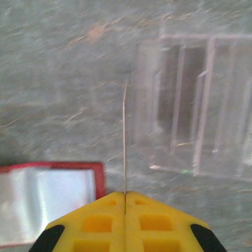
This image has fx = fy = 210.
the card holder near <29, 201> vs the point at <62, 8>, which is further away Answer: the card holder near <29, 201>
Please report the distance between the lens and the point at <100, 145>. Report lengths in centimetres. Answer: approx. 21.6 cm
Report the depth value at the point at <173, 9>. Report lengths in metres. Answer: approx. 0.176 m
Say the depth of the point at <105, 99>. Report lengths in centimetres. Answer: approx. 20.2 cm
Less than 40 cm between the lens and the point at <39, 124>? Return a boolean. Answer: true
